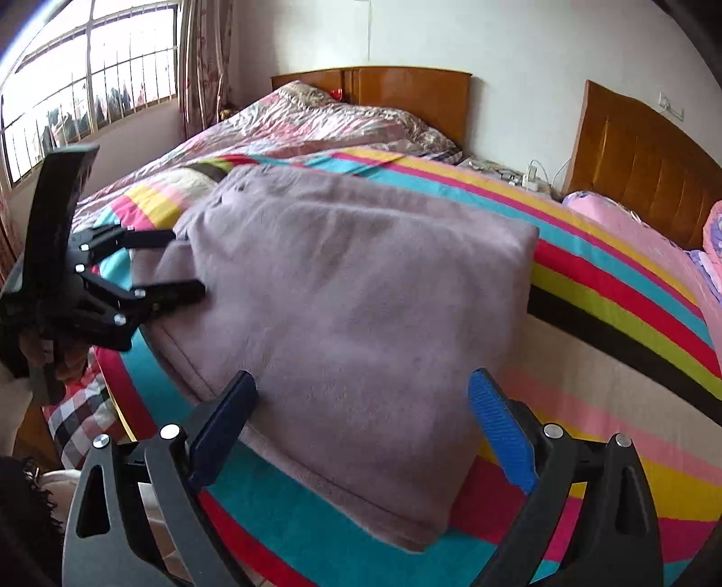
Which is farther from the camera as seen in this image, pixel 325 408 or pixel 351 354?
pixel 351 354

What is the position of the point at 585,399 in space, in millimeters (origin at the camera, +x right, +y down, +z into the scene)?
(161, 73, 146)

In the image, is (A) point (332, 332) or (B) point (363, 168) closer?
(A) point (332, 332)

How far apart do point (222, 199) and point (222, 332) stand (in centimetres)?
16.6

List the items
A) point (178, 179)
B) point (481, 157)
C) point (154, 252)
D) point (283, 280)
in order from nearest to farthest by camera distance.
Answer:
point (283, 280) → point (154, 252) → point (178, 179) → point (481, 157)

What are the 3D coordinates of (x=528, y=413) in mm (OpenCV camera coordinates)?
(55, 38, 75)

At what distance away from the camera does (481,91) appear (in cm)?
106.6

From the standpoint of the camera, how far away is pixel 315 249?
0.606 ft

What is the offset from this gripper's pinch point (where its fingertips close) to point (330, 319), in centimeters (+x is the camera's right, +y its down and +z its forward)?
(-1.9, -2.5, 1.9)

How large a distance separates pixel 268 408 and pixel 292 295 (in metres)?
0.070

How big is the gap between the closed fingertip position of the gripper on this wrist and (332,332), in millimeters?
28

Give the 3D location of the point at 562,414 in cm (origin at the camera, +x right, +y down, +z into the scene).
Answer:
(13.4, 7.8, 14.1)

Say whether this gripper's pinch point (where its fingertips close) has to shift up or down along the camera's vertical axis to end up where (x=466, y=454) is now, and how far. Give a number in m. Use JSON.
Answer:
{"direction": "down", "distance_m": 0.035}

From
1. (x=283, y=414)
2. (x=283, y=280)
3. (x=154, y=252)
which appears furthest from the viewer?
(x=154, y=252)

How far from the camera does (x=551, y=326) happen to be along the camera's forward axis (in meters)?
0.197

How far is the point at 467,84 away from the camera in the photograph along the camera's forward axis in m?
1.049

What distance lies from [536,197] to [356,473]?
1.630 ft

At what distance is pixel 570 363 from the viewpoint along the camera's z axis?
0.170 metres

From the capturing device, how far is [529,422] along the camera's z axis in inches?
2.80

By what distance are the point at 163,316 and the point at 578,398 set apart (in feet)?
0.945

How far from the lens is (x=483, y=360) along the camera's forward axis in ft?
0.446

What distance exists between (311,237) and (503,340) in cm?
14.3

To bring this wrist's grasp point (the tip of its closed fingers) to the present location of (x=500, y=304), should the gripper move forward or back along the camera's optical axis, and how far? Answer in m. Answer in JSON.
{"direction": "forward", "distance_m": 0.033}

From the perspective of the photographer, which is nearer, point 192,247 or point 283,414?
point 283,414

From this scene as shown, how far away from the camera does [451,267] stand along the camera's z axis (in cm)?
17.6

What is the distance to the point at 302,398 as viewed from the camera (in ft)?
0.372
